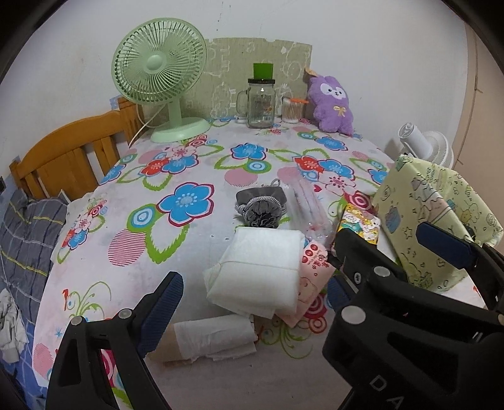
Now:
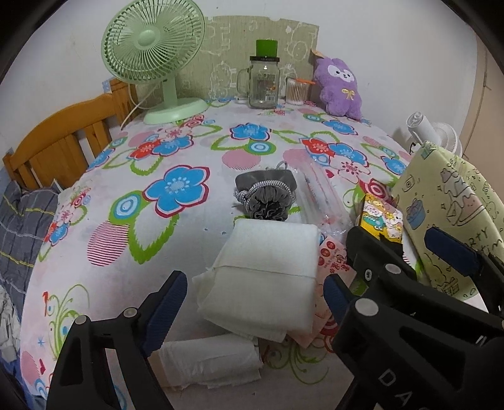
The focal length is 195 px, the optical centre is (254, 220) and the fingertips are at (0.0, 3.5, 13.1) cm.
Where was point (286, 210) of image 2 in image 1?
[277, 219]
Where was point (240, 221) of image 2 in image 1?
[239, 229]
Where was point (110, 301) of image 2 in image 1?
[131, 295]
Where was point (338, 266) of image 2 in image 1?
[319, 263]
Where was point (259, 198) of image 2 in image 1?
[255, 210]
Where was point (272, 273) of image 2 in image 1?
[264, 267]
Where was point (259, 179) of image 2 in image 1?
[255, 195]
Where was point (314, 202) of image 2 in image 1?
[301, 212]
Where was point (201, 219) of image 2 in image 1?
[208, 228]
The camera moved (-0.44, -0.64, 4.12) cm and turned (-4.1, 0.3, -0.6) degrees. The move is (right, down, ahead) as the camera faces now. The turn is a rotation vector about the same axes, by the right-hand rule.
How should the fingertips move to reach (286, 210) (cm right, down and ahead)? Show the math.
Match in image 1: (277, 219)
Lens distortion: small
With the camera's turn undone = (277, 219) rotated by (4.1, -0.3, 0.6) degrees = (276, 205)
Shift in x = 276 - 286 = -10 px
Pixels from centre = 276 - 254 = 22 px
Depth = (focal length · move right - pixels from centre · move ahead) / shift = (195 · (-0.44) - 22 · 4.12) / (-10) = (-85.8 - 90.64) / (-10) = -176.44 / (-10) = 17.6 cm
Right of the camera = (x - centre x) · depth / focal length = (286 - 254) · 17.6 / 195 = 2.9 cm
Down from the camera = (y - centre y) · depth / focal length = (210 - 220) · 17.6 / 195 = -0.9 cm
From the fingertips = (right, down, depth) - fingertips = (2.9, -0.9, 17.6) - (0.0, 3.5, 13.1) = (2.9, -4.4, 4.5) cm
Is that point where the fingertips would close? no
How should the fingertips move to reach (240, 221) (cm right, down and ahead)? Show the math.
Match in image 1: (239, 229)
Lens distortion: small
With the camera's turn undone = (239, 229) rotated by (4.1, -0.3, 0.6) degrees = (238, 215)
Shift in y = 215 - 221 = -6 px, too small to triangulate
Depth by eye ≈ 15.4 cm
Right of the camera = (x - centre x) · depth / focal length = (240 - 254) · 15.4 / 195 = -1.1 cm
Down from the camera = (y - centre y) · depth / focal length = (221 - 220) · 15.4 / 195 = 0.1 cm
From the fingertips = (right, down, depth) - fingertips = (-1.1, 0.1, 15.4) - (0.0, 3.5, 13.1) = (-1.1, -3.4, 2.3) cm
Is that point where the fingertips would close? no
